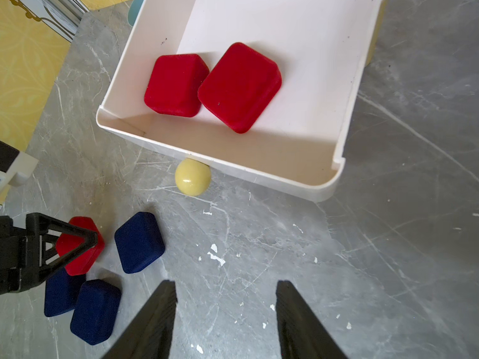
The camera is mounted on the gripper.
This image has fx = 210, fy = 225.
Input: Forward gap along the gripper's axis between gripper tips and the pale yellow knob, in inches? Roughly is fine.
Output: ~3 inches
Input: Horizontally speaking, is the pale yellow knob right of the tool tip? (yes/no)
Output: no
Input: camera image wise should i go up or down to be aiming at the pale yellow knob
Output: up
